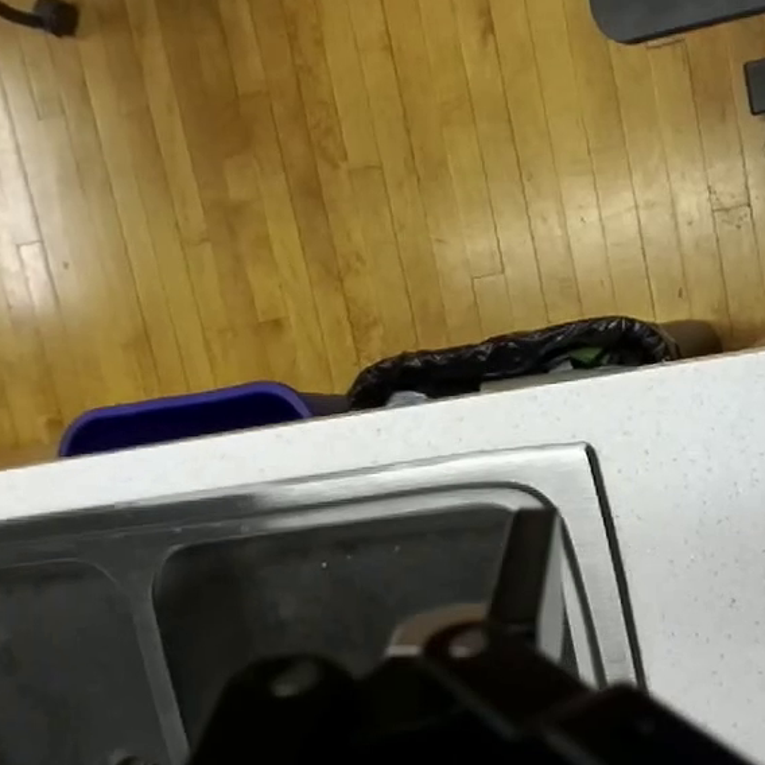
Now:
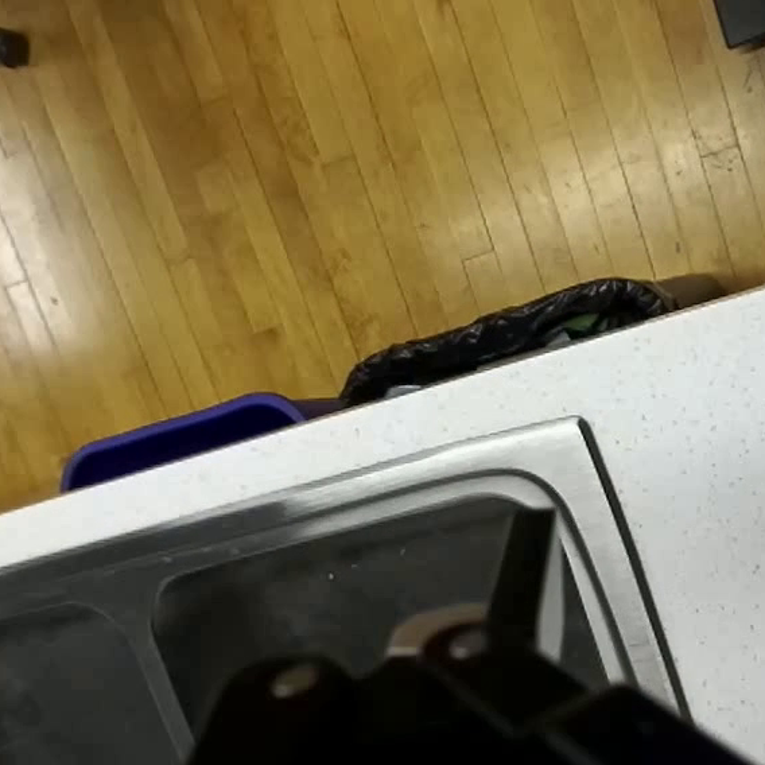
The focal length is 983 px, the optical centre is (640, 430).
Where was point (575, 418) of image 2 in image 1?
[583, 444]
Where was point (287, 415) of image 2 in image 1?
[293, 406]
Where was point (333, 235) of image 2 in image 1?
[350, 237]
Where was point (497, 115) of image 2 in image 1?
[524, 145]
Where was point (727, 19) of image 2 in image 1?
[754, 87]
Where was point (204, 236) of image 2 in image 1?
[223, 221]
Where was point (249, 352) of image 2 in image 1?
[251, 339]
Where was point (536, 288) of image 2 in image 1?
[540, 314]
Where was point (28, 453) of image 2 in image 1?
[16, 410]
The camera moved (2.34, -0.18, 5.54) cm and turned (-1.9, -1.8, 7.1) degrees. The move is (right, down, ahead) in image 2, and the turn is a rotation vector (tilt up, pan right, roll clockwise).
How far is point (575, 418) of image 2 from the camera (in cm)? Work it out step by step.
In image 1: (583, 444)
Lens distortion: small
With the camera's turn undone = (583, 444) rotated by (1.9, 1.8, -7.1) degrees = (614, 417)
Disparity in x = 614 - 575 = 39 px
Pixels from centre = 614 - 640 = -26 px
Depth = (focal length * move right - pixels from centre * move ahead) / disparity = (983 * 2.34 - (-26) * 5.54) / 39 = (2300.22 - (-144.04)) / 39 = 2444.26 / 39 = 62.7 cm
